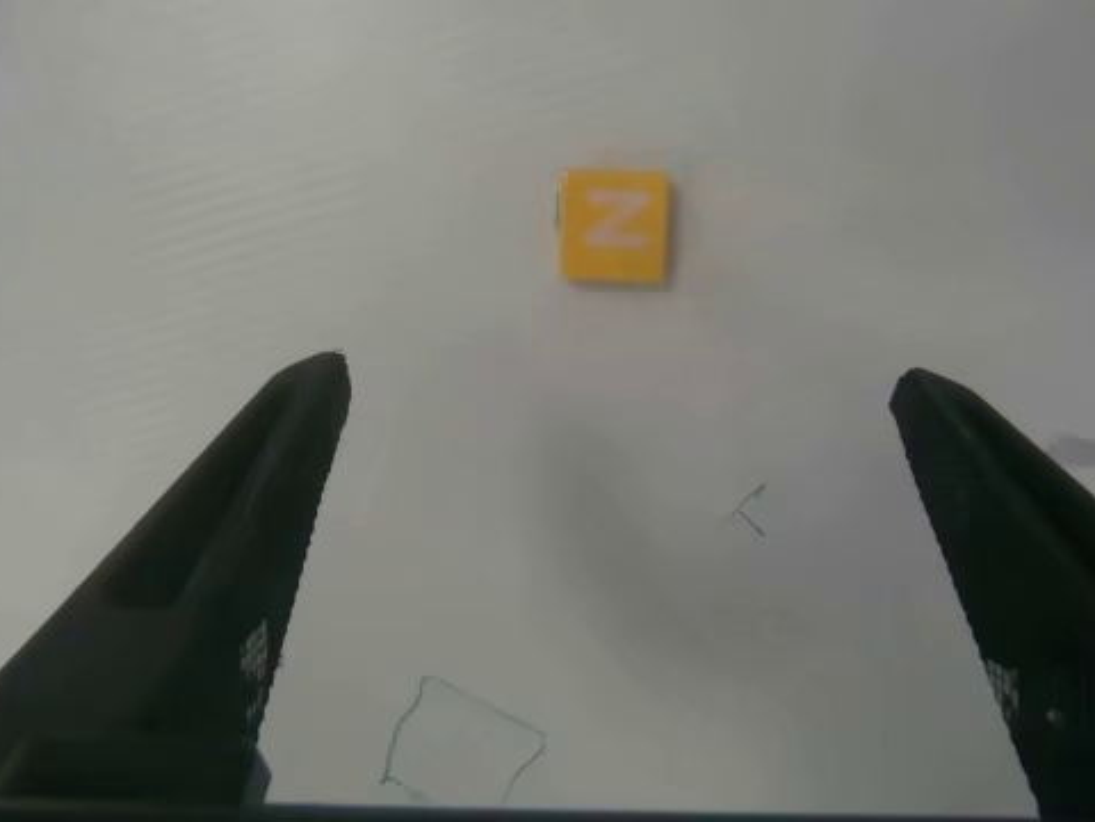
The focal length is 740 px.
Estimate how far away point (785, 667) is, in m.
0.255
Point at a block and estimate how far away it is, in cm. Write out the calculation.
Position in the image: (610, 197)
Edges: (614, 170), (614, 284)
Apparent size = 284 − 170 = 114 px
Actual size ≈ 3.1 cm
Distance = focal length × actual size ÷ apparent size = 740 × 3.1 ÷ 114 = 20.1 cm
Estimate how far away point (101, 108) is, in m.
0.213
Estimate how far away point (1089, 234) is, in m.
0.216
